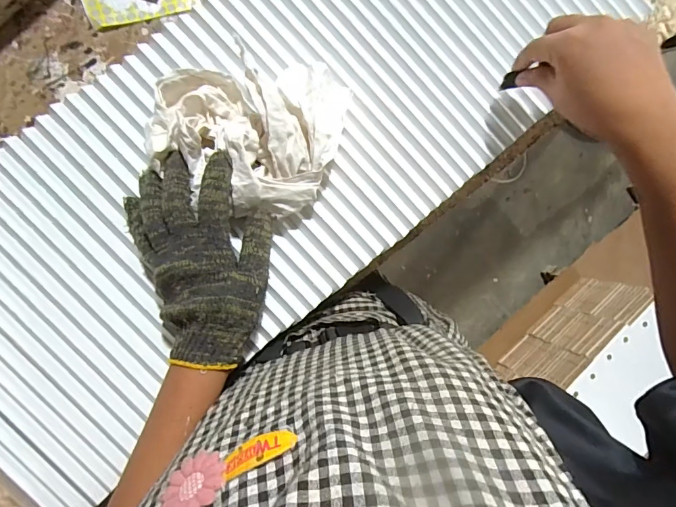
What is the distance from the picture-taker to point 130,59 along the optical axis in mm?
377

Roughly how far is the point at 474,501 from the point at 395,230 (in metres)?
0.271

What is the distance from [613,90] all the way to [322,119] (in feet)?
0.726

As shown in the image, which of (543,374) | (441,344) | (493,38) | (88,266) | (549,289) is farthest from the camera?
(549,289)

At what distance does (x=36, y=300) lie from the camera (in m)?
0.367

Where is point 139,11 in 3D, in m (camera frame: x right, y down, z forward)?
(-0.220, -0.269, 0.461)

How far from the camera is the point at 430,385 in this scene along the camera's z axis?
236mm

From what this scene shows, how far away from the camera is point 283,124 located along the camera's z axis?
13.51 inches

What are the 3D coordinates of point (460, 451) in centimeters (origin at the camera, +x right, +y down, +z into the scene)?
(5.7, 9.2, 19.3)

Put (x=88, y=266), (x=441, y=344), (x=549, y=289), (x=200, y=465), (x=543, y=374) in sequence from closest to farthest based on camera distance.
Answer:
(x=200, y=465) < (x=441, y=344) < (x=88, y=266) < (x=543, y=374) < (x=549, y=289)

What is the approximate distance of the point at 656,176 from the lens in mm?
298

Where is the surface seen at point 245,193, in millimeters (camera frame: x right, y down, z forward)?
(-78, -50, 351)

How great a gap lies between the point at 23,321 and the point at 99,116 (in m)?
0.193

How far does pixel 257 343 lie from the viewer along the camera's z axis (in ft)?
1.301

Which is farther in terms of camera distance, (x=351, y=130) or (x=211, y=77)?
(x=351, y=130)

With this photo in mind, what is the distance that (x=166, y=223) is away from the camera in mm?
344

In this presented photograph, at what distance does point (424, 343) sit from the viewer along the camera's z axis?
12.42 inches

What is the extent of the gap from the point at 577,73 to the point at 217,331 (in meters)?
0.340

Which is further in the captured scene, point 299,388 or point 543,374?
point 543,374

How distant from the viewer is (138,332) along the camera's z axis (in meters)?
0.382

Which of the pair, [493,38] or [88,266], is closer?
[88,266]

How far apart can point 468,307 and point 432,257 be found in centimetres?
20.0

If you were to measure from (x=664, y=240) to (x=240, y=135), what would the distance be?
1.112 feet
